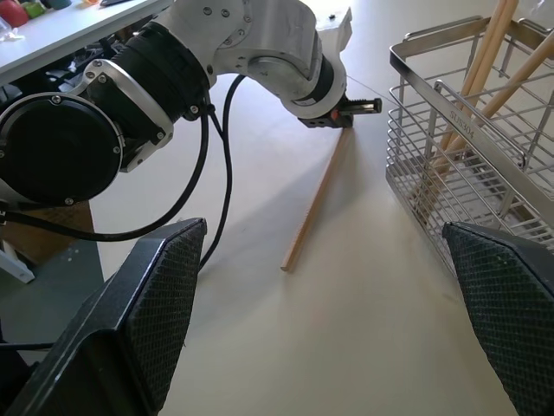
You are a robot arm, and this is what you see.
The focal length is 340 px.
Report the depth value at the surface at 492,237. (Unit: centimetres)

8.2cm

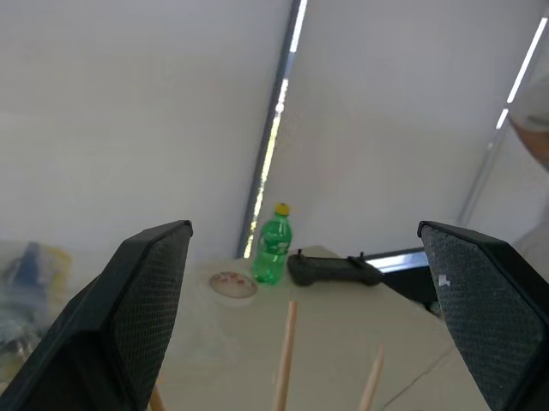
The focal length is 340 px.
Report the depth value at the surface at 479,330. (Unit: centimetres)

7.6cm

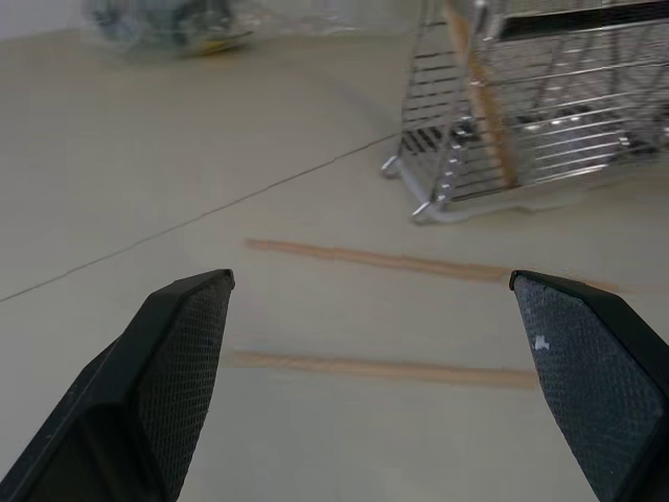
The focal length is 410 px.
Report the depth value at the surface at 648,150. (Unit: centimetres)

33.3cm

